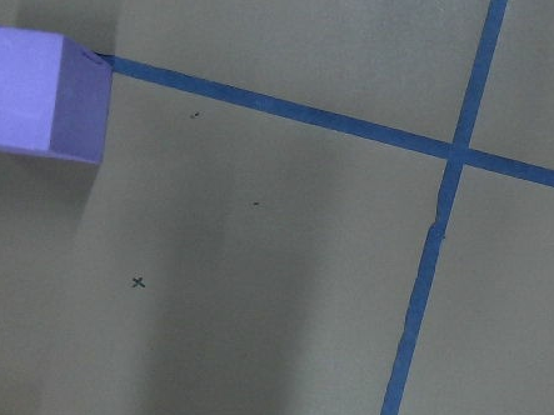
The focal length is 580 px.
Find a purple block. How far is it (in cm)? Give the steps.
Position in the image: (31, 89)
Edge pixels: (20, 153), (36, 32)
Apparent size = sqrt((36 - 20)**2 + (153 - 32)**2) = 122 px
Physical size ~ 6.1 cm
Depth = focal length * physical size / apparent size = 580 * 6.1 / 122 = 29.0 cm
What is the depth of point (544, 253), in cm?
35.1
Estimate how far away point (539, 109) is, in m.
0.352
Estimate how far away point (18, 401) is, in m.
0.345
